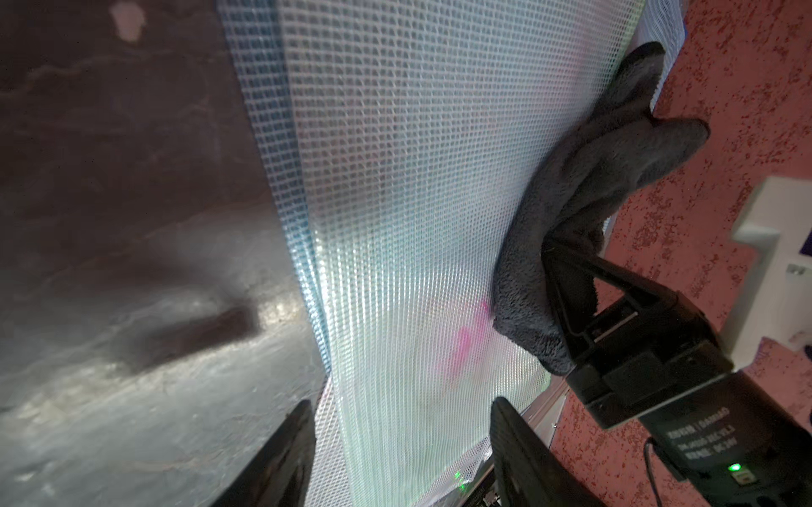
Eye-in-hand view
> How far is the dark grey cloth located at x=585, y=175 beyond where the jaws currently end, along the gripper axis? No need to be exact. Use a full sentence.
The approach depth from the fingertips to the dark grey cloth located at x=585, y=175 is about 14 cm.
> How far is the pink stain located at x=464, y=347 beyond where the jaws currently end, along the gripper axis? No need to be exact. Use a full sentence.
The approach depth from the fingertips to the pink stain located at x=464, y=347 is about 10 cm.
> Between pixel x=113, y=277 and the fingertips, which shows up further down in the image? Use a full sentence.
In the image, the fingertips appear further down.
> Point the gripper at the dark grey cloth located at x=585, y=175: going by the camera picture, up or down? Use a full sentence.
In my own camera frame, to point at the dark grey cloth located at x=585, y=175 I have to go up.
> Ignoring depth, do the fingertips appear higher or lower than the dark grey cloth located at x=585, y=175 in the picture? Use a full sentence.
In the picture, the fingertips appear lower than the dark grey cloth located at x=585, y=175.
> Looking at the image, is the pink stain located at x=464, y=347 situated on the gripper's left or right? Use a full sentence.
The side of the gripper that the pink stain located at x=464, y=347 is on is the right.
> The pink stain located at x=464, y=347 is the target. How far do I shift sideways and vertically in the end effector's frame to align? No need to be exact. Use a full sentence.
The sideways and vertical offset from the gripper's axis to the pink stain located at x=464, y=347 is 5 cm right and 7 cm down.
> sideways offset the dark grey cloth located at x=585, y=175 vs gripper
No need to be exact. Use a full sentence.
For the fingers to line up with the dark grey cloth located at x=585, y=175, the hand should shift 13 cm right.
